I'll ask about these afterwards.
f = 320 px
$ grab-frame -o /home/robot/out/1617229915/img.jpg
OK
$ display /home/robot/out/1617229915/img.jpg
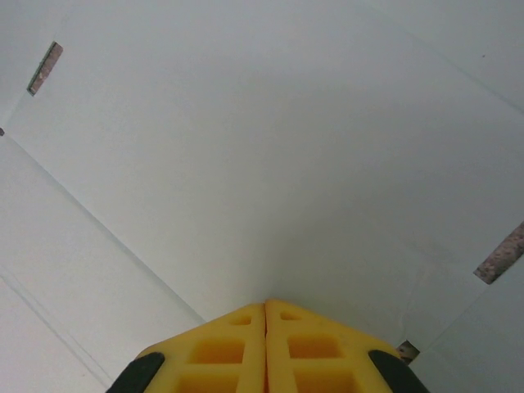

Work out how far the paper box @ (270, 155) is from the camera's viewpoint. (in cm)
9.4 cm
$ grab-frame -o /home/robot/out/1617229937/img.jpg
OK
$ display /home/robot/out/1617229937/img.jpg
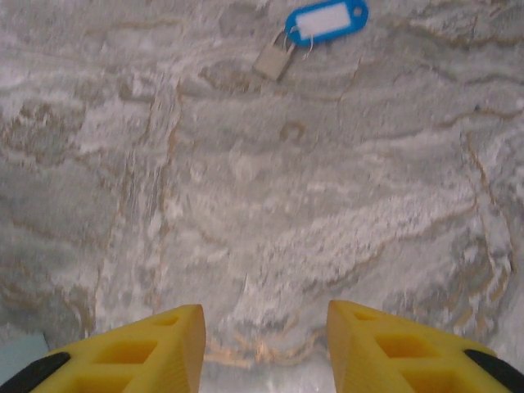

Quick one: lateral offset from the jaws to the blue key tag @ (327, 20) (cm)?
Right: 3.6 cm
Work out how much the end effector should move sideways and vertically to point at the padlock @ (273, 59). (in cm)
Right: 0.5 cm; up: 6.5 cm
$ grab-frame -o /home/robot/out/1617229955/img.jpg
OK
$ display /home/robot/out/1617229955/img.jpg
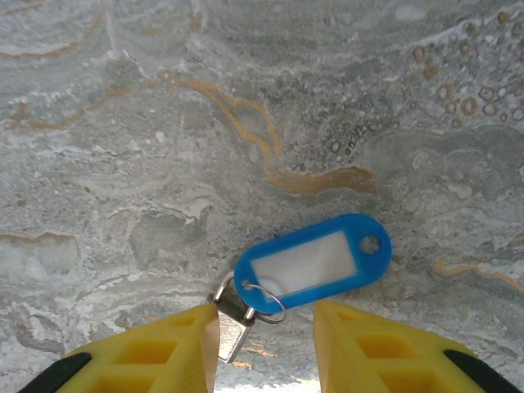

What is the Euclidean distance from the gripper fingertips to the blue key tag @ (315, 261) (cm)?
2.2 cm
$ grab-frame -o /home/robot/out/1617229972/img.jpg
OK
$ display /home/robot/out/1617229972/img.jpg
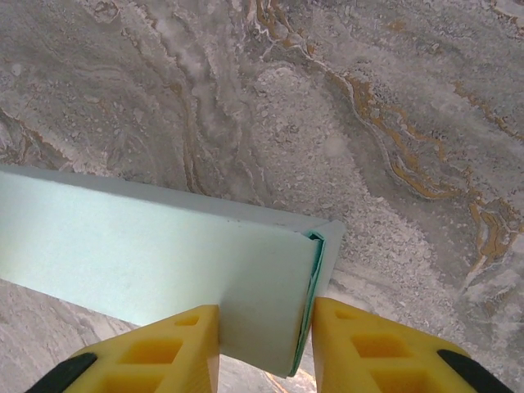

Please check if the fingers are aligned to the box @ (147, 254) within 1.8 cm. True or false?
False
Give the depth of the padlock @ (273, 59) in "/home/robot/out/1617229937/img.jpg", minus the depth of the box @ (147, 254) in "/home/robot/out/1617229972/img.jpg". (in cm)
9.0 cm
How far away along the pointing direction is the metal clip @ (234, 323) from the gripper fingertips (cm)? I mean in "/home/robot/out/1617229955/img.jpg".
1.0 cm
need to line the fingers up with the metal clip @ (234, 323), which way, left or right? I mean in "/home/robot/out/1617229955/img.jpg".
Left
